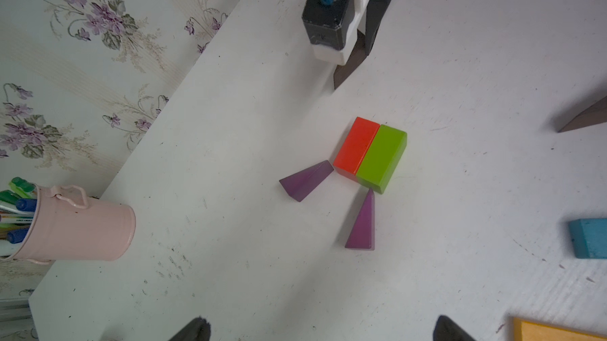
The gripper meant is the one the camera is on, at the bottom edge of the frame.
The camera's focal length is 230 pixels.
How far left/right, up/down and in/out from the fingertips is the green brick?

right: 6.4 centimetres, up: 1.7 centimetres, forward: 16.6 centimetres

